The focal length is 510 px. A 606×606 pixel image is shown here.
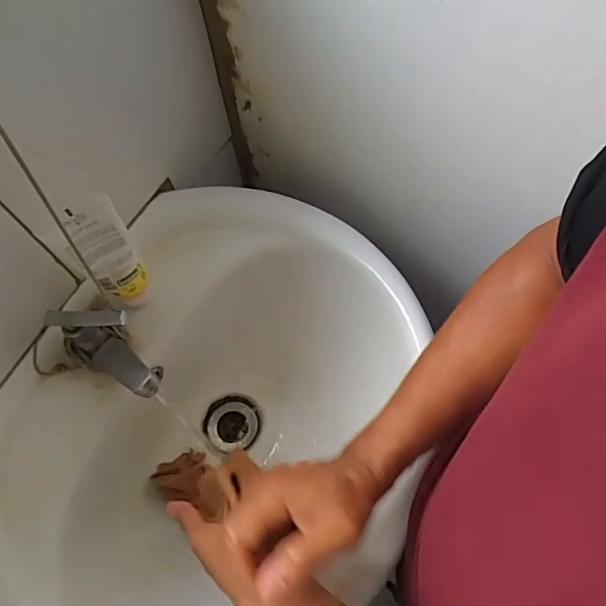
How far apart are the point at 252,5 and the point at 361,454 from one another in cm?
38.8

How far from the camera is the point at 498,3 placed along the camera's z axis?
349 mm

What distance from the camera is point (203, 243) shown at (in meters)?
0.57

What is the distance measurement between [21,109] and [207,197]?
252 mm

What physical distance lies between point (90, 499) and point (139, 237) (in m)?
0.28

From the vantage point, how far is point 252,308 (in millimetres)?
612

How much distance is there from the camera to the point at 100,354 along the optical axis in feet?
1.63

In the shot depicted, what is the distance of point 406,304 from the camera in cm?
51.0

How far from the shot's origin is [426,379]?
0.38 m

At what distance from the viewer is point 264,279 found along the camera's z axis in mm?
596

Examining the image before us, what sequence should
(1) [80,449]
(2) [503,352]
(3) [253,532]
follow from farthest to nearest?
(1) [80,449]
(2) [503,352]
(3) [253,532]

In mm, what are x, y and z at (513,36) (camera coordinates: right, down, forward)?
(151, -191, 362)

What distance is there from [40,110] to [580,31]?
1.888 ft

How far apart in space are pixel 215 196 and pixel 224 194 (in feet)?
0.03

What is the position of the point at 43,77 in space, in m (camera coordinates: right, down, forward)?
(-0.287, -0.251, 0.592)

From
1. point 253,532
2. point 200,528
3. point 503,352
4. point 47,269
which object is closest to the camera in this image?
point 253,532

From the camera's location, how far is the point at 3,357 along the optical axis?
1.661ft

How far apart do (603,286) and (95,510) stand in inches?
19.75

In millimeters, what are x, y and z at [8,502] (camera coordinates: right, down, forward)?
(-272, 186, 492)

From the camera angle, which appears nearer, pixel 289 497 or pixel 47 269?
pixel 289 497

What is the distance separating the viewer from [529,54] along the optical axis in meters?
0.36

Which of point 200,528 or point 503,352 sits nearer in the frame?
point 503,352

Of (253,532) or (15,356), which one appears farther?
(15,356)
